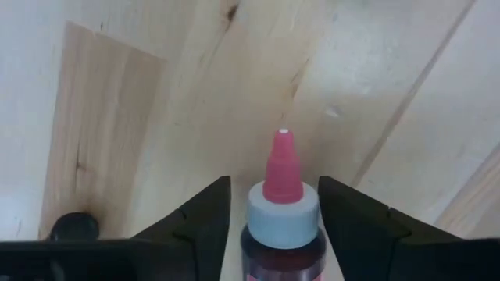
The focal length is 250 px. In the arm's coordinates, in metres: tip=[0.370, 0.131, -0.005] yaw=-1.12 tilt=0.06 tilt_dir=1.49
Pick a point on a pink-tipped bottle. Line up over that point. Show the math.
Pink-tipped bottle: pixel (283, 242)
Spot straight below the gripper: (275, 184)
Offset right in the image ≈ 0.003 m
Offset up in the image ≈ -0.008 m
Image right, in the arm's axes = (cos(yaw), sin(yaw)) = (cos(-1.12), sin(-1.12)) = (0.436, -0.900)
Image up, in the arm's axes = (-sin(yaw), cos(yaw)) = (0.900, 0.436)
Move = offset right × image right + offset up × image up = 0.003 × (0.436, -0.900) + (-0.008) × (0.900, 0.436) = (-0.006, -0.006) m
Goal = tip + move = (0.370, 0.131) + (-0.006, -0.006) = (0.364, 0.125) m
Length of the move = √((-0.006)² + (-0.006)²) = 0.008 m
Lined up before the move (within 0.02 m)? 0.008 < 0.02, so yes
